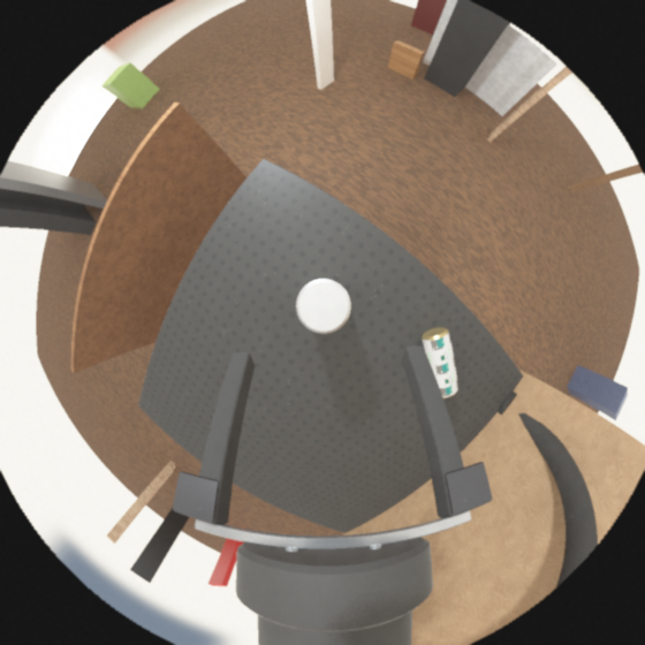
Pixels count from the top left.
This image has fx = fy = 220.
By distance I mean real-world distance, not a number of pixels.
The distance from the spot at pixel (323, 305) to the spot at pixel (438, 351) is 8.9 inches.
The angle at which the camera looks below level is 80°.
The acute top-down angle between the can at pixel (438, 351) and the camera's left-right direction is 70°.
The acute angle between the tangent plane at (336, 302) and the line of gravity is 90°.
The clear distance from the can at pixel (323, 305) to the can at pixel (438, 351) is 6.0 inches.
